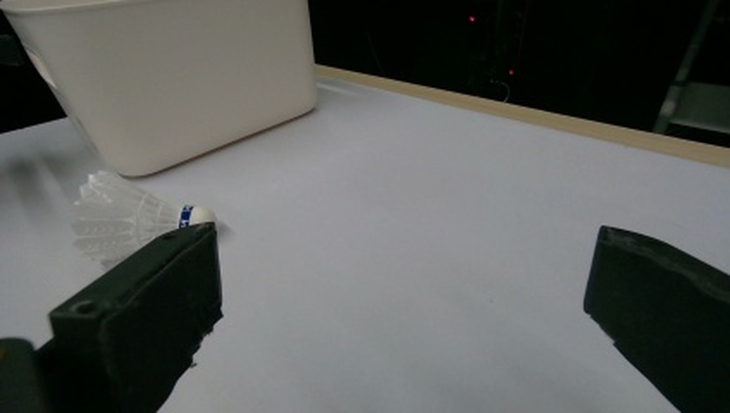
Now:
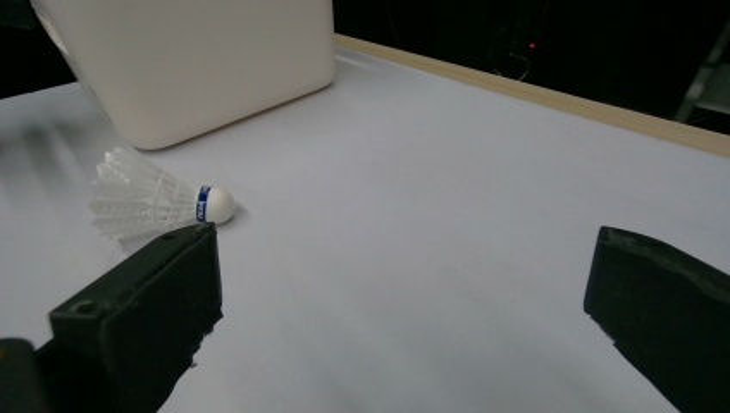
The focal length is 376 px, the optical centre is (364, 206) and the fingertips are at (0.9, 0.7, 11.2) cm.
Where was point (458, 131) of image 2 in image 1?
[440, 147]
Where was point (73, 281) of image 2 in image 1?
[55, 298]
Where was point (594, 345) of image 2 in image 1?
[589, 348]
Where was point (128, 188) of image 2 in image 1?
[110, 208]
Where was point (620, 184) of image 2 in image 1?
[600, 191]
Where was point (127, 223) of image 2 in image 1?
[109, 243]
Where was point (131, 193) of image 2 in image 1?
[114, 213]
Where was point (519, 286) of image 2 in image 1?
[509, 294]
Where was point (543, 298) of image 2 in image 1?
[534, 305]
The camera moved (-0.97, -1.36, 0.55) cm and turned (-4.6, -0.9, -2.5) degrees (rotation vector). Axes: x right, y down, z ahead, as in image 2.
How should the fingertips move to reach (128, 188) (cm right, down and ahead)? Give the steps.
Match in image 1: (110, 208)
Lens distortion: small
Without the rotation = (110, 208) rotated by (4.6, 0.9, 2.5) degrees = (118, 167)
Parallax in y = 167 − 188 = -21 px
Pixels from centre = 167 − 206 = -39 px
Depth = (focal length × move down − pixels from centre × move ahead) / parallax = (376 × (-1.36) − (-39) × 0.55) / (-21) = (-511.36 − (-21.45)) / (-21) = -489.91 / (-21) = 23.3 cm
Right of the camera ≈ -14.8 cm
Down from the camera ≈ -1.1 cm
From the fingertips = (right, down, depth) − fingertips = (-14.8, -1.1, 23.3) − (0.9, 0.7, 11.2) = (-15.7, -1.8, 12.1) cm
Between the fingers? no
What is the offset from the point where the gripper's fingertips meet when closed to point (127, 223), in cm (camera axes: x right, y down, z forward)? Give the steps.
Match in image 1: (109, 243)
Lens distortion: small
Without the rotation = (109, 243) rotated by (4.6, 0.9, 2.5) degrees = (118, 202)
Parallax in y = 202 − 223 = -21 px
Pixels from centre = 202 − 206 = -4 px
Depth = (focal length × move down − pixels from centre × move ahead) / parallax = (376 × (-1.36) − (-4) × 0.55) / (-21) = (-511.36 − (-2.2)) / (-21) = -509.16 / (-21) = 24.2 cm
Right of the camera = (x − centre x) × depth / focal length = (127 − 364) × 24.2 / 376 = -15.3 cm
Down from the camera = (y − centre y) × depth / focal length = (223 − 206) × 24.2 / 376 = 1.1 cm
From the fingertips = (right, down, depth) − fingertips = (-15.3, 1.1, 24.2) − (0.9, 0.7, 11.2) = (-16.2, 0.4, 13.0) cm
Between the fingers? no
